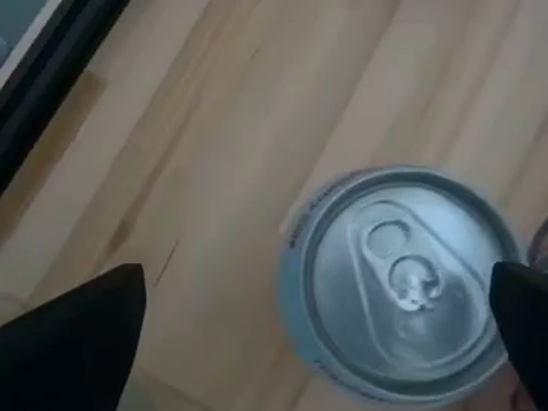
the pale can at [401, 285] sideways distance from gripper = right 2.2 centimeters
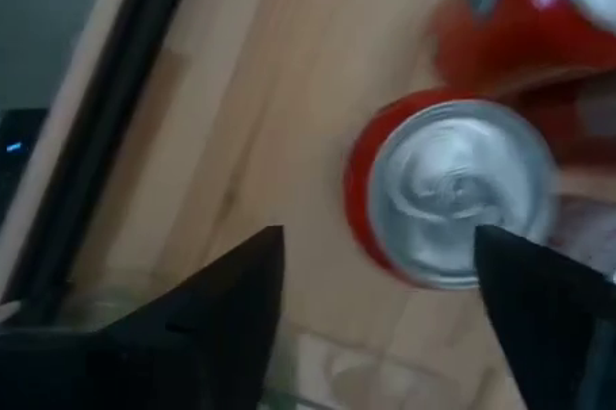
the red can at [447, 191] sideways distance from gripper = right 2.1 centimeters
